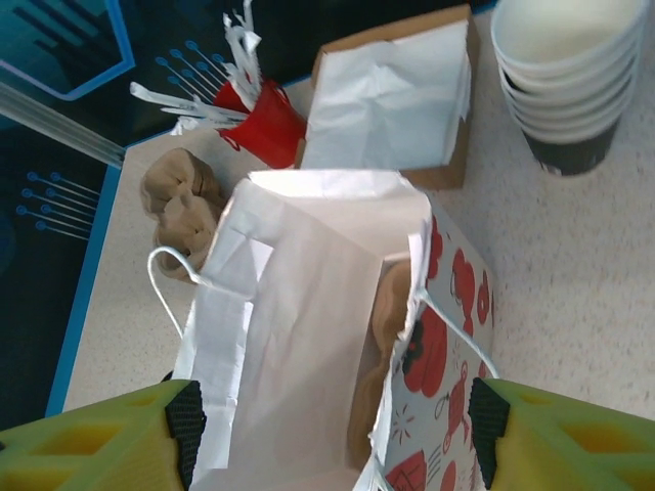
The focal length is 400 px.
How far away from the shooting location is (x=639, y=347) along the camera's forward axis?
1.094ft

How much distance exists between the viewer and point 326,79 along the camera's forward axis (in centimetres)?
55.7

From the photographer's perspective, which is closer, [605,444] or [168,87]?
[605,444]

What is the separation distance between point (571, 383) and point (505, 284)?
4.11 inches

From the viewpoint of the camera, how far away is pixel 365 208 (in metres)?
0.270

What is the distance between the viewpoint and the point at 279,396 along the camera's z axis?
30.9 cm

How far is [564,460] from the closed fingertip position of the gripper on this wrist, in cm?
4.8

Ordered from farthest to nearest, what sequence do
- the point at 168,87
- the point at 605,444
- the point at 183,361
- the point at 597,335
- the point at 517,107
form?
the point at 168,87
the point at 597,335
the point at 517,107
the point at 183,361
the point at 605,444

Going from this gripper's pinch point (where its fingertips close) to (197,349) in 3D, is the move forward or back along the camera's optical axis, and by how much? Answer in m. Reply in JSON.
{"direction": "forward", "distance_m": 0.153}

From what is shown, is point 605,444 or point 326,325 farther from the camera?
point 326,325

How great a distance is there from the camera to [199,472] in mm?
241

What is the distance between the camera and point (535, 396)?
3.10 inches

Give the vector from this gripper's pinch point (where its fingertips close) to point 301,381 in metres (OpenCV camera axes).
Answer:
(-0.024, 0.074, 0.239)

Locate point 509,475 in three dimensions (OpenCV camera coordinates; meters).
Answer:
(0.034, 0.042, 0.075)

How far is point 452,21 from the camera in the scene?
1.558 ft

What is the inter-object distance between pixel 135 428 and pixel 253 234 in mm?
218

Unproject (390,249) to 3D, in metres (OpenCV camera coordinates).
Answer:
(0.062, -0.001, 0.403)

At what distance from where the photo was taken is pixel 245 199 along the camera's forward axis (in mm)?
269

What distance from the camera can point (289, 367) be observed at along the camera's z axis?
1.047 feet

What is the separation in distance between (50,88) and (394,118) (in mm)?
679

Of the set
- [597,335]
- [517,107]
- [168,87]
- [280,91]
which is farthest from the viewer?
[168,87]

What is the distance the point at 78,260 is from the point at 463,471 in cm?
86.2

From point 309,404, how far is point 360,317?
3.96 inches

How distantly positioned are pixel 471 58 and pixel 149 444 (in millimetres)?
516

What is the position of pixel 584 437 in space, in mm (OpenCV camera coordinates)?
(46, 34, 71)

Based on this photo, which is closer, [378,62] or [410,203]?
[410,203]

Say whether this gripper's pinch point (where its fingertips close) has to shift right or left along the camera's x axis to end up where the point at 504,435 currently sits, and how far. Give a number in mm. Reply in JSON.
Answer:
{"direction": "right", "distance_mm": 32}
